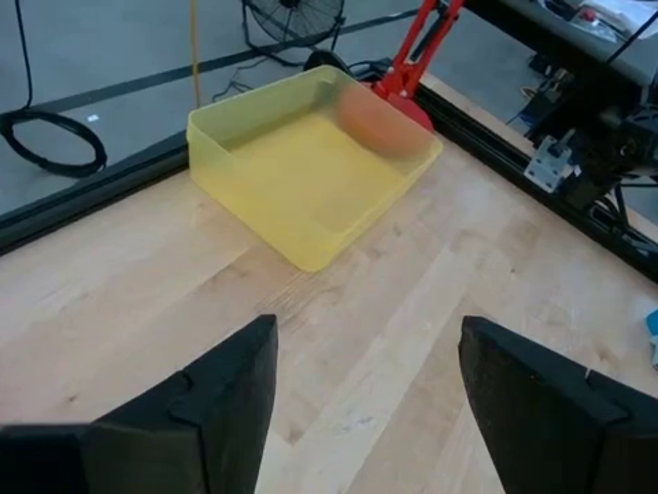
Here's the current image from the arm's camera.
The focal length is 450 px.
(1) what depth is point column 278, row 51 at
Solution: 259.1 cm
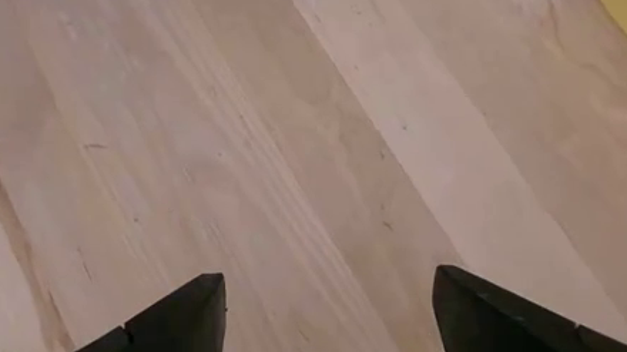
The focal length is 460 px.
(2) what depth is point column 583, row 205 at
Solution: 22.4 cm
